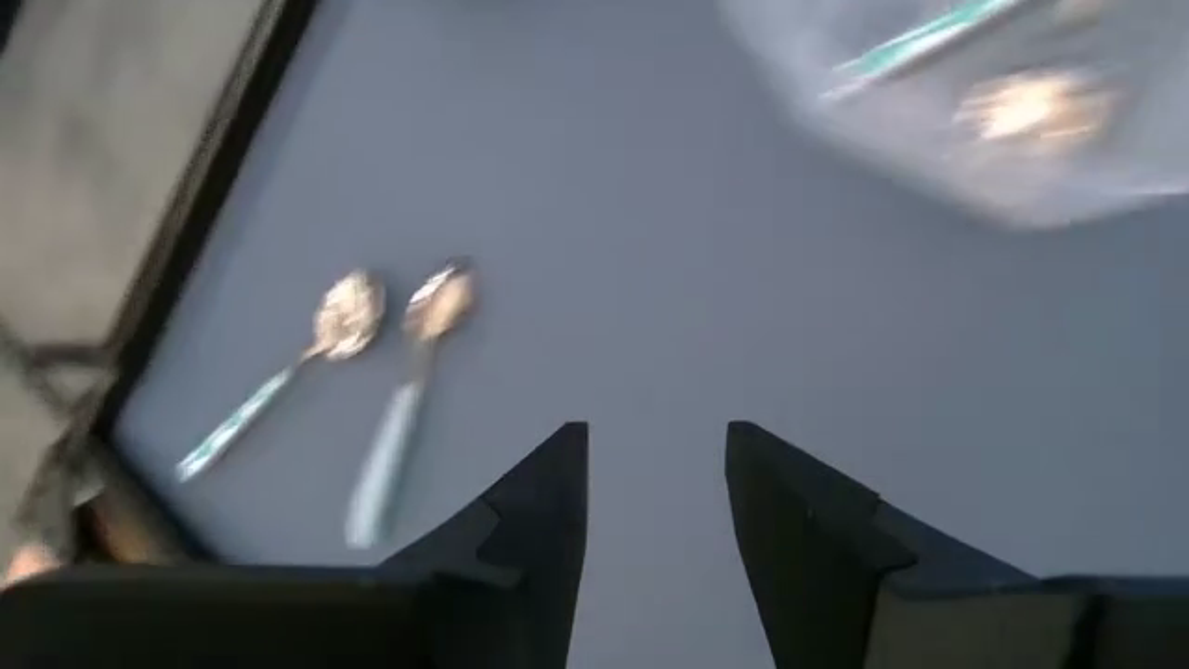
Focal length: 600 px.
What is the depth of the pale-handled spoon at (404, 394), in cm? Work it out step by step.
Actual span ≈ 15.9 cm
Edge pixels: (347, 545), (456, 260)
Span in the image = sqrt((456 - 347)^2 + (545 - 260)^2) = 305 px
Depth = focal length * actual span / span in the image = 600 * 15.9 / 305 = 31.3 cm
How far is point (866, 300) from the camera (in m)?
0.234
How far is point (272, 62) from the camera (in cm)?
34.2
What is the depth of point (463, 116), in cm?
30.4
